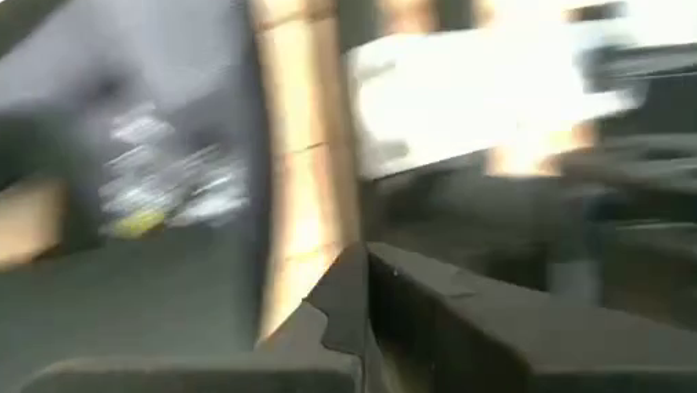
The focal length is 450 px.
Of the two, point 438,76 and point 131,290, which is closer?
point 131,290

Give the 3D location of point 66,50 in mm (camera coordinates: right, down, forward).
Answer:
(-76, -39, 115)

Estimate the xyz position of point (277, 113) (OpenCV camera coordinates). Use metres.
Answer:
(-0.027, -0.031, 0.168)

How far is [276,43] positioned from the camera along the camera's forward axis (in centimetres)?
16.5

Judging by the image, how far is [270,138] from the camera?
0.535 feet

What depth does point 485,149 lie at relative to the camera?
20.4cm

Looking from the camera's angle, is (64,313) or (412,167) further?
(412,167)

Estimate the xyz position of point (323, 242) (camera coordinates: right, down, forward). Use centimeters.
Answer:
(-1.1, 1.9, 19.3)

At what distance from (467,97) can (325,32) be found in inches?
2.60

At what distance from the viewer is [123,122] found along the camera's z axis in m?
0.128

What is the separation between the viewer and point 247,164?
155mm

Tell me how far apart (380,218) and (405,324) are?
0.343 ft

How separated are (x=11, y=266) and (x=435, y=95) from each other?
159mm

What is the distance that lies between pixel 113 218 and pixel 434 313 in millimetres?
109

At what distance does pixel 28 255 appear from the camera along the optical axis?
0.423 feet

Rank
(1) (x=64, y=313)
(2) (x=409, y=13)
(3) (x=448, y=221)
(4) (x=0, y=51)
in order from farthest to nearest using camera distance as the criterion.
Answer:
(2) (x=409, y=13), (3) (x=448, y=221), (1) (x=64, y=313), (4) (x=0, y=51)

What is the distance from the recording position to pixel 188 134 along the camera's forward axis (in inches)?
5.49

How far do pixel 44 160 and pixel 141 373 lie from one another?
10.7 centimetres

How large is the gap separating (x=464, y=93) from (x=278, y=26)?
8.2 centimetres

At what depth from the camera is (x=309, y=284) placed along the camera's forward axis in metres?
0.192

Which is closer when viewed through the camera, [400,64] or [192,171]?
[192,171]

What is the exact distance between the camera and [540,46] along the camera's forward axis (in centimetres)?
21.7

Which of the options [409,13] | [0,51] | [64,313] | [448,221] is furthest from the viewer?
[409,13]
